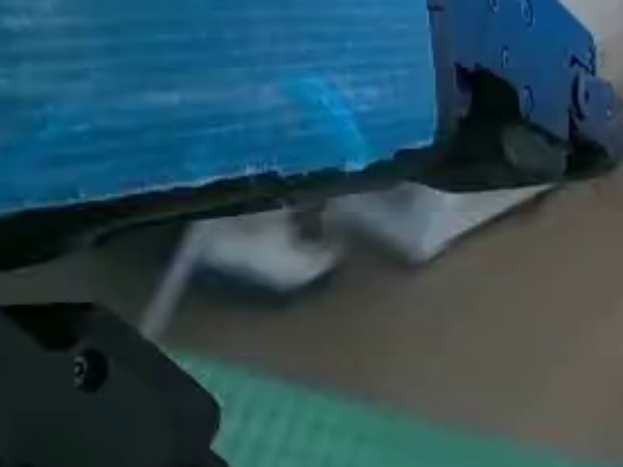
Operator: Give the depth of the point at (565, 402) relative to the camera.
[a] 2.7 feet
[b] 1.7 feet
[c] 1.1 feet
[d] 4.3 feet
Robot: d
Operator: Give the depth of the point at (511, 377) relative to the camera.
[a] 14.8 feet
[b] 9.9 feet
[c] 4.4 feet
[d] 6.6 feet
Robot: c
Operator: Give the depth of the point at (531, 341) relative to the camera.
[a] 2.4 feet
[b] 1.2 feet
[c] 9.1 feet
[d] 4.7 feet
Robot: d
